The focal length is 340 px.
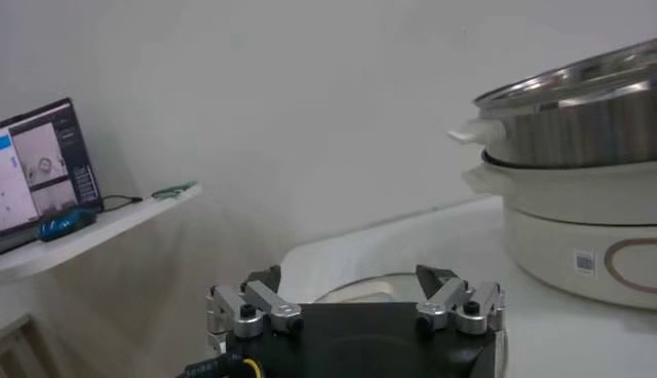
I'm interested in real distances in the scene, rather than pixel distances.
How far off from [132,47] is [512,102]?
78.0 centimetres

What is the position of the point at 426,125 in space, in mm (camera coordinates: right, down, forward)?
(194, -135, 688)

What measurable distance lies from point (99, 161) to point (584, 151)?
0.95 meters

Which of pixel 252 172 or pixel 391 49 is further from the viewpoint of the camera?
pixel 252 172

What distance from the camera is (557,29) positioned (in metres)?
0.61

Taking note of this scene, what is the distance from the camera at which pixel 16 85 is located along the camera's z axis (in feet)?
2.65

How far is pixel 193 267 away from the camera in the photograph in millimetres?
852

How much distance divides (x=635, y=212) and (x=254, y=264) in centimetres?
72.1

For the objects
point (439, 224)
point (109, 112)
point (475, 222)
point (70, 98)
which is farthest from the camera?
point (109, 112)

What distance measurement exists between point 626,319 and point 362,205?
49.4 centimetres

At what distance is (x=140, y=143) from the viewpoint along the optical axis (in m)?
0.79

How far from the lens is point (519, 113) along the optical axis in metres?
0.33

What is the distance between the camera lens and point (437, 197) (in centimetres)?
72.0

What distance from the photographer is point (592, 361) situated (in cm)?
27.9

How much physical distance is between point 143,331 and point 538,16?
46.60 inches

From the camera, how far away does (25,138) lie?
29.49 inches

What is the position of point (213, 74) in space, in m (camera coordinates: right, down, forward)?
(-0.258, -0.255, 0.729)

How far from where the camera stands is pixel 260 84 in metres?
0.72

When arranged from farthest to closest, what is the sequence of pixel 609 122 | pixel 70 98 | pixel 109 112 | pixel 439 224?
pixel 109 112
pixel 70 98
pixel 439 224
pixel 609 122

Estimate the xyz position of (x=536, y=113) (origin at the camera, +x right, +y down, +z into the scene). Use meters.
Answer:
(0.190, -0.073, 0.310)

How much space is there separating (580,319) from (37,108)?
103.3 centimetres

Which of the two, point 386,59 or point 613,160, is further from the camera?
point 386,59

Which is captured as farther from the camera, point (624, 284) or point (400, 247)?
point (400, 247)
